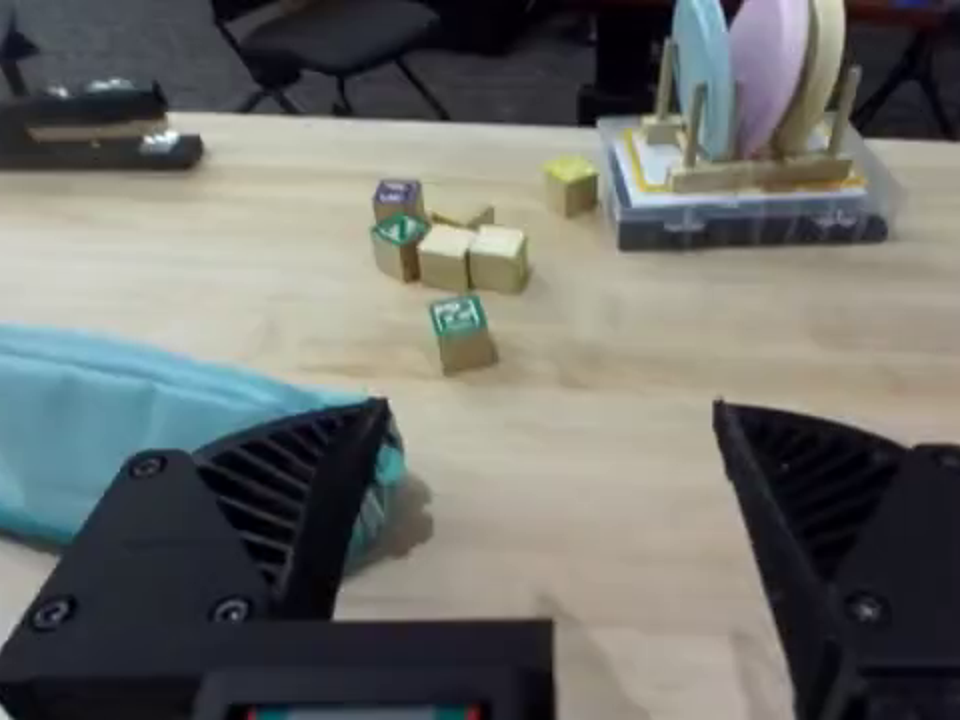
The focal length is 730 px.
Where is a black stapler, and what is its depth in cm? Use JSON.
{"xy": [93, 127], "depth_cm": 56.7}
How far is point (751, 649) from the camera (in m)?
0.304
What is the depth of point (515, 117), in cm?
247.5
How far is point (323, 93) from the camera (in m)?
2.386
